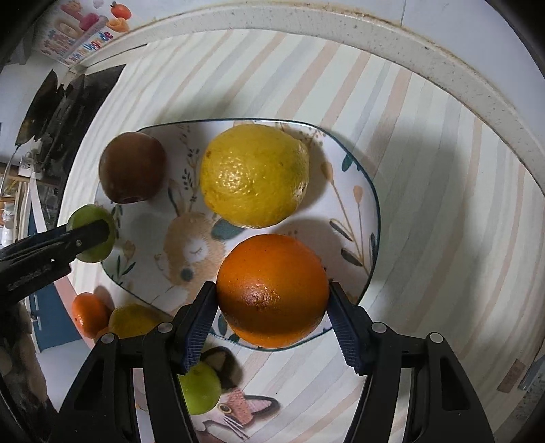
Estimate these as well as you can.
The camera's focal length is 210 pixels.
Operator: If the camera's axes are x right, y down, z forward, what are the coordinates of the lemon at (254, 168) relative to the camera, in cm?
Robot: [-0.8, -3.0, 9.5]
